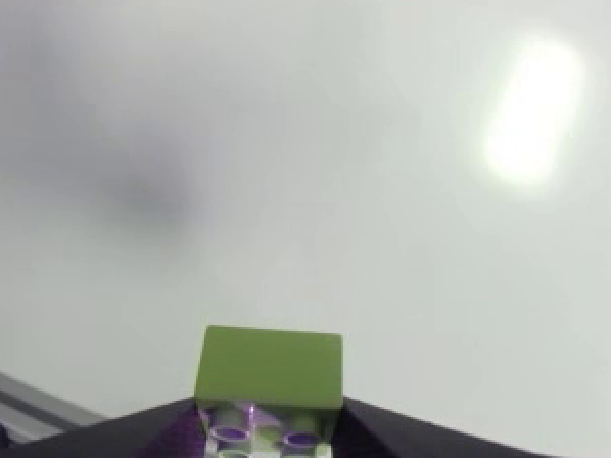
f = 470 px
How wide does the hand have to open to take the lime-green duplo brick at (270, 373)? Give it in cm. 3.2 cm
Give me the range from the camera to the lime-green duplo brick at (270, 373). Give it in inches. 4.0 in
